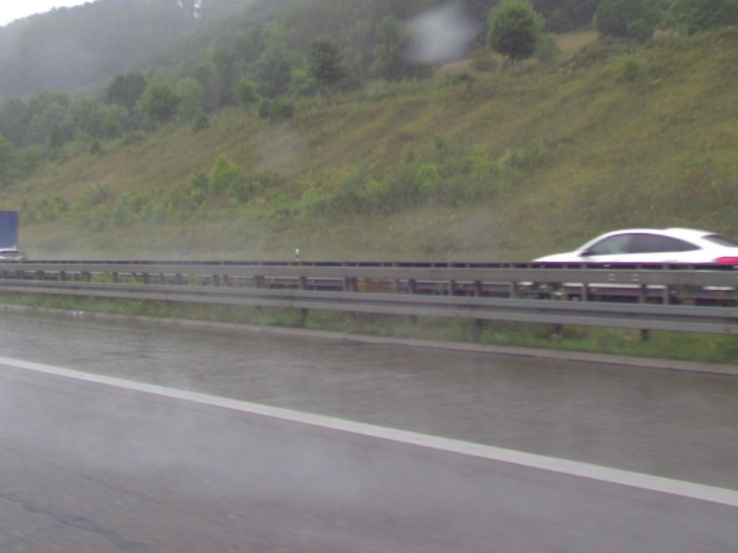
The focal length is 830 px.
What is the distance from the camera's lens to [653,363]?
10198mm

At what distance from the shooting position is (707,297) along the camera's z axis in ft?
38.2

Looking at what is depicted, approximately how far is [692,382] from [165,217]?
201ft

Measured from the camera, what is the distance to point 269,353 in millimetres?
15514

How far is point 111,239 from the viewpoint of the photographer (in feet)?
228

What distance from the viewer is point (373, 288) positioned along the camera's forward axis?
14.6 m

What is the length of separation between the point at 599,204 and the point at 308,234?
62.7 ft

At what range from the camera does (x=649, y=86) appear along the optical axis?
53555mm

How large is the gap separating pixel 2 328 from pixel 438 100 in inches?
2049

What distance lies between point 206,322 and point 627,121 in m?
39.2

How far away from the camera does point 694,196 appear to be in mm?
35599

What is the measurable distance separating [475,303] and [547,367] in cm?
140

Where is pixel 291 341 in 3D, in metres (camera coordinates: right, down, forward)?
(-1.37, 1.11, 14.88)

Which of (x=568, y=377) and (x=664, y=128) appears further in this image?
(x=664, y=128)

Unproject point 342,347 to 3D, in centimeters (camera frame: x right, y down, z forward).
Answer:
(-43, 114, 1403)

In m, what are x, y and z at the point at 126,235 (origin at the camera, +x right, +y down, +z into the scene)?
(-19.29, -3.19, 66.90)

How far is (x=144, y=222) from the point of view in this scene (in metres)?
69.5

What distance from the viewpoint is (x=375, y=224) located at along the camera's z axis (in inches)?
1908

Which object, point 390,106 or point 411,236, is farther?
point 390,106

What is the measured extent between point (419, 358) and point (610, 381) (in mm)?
3159

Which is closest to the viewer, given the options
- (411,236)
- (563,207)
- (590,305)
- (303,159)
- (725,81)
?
(590,305)

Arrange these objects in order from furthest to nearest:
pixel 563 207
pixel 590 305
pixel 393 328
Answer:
pixel 563 207
pixel 393 328
pixel 590 305

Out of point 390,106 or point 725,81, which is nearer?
point 725,81
